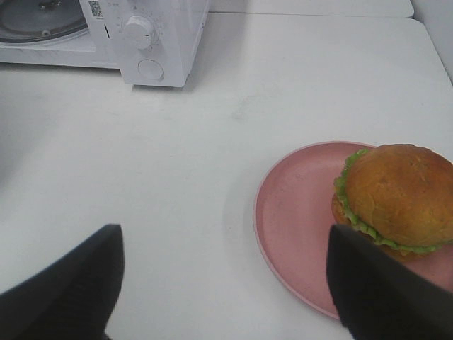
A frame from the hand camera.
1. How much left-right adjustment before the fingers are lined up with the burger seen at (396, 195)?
Lining my fingers up with the burger seen at (396, 195) takes a sideways move of 15.1 cm to the right.
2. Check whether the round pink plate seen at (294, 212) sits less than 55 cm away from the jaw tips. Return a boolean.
True
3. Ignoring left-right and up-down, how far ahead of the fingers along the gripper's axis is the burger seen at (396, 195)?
The axial distance from the jaws to the burger seen at (396, 195) is 17.2 cm.
